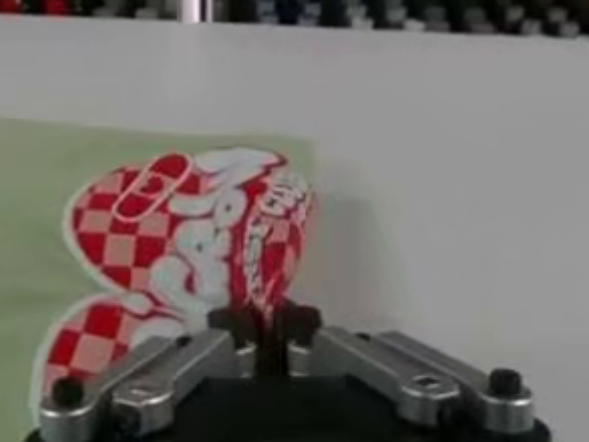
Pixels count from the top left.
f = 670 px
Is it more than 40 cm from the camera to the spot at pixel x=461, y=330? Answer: no
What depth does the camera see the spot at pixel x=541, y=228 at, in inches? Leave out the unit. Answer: 12.6
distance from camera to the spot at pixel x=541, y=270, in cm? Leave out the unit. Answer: 29.5
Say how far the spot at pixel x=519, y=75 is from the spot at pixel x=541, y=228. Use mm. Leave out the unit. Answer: 163
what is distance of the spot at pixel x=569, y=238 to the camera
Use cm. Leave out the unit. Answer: 31.4
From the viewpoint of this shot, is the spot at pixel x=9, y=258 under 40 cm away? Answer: yes
